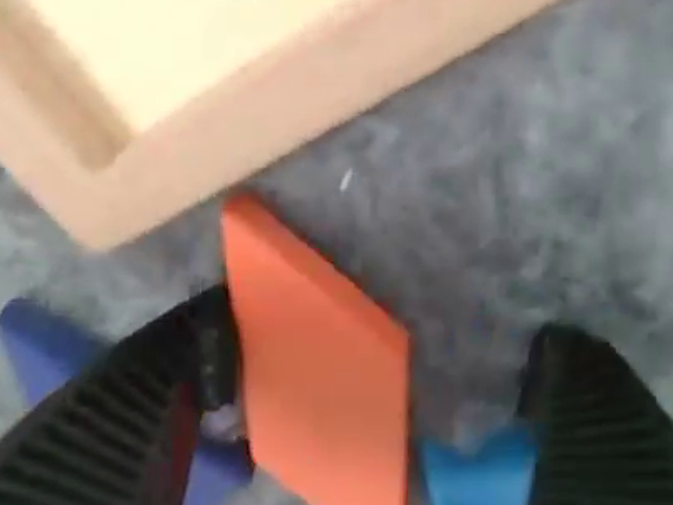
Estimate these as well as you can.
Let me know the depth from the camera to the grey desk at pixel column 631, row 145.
9.7 centimeters
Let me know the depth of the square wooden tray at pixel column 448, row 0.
7.8 centimeters
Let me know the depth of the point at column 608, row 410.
9.8 centimeters
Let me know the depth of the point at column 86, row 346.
11.8 centimeters
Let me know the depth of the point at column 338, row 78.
8.3 centimeters
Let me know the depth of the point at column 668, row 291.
10.9 centimeters
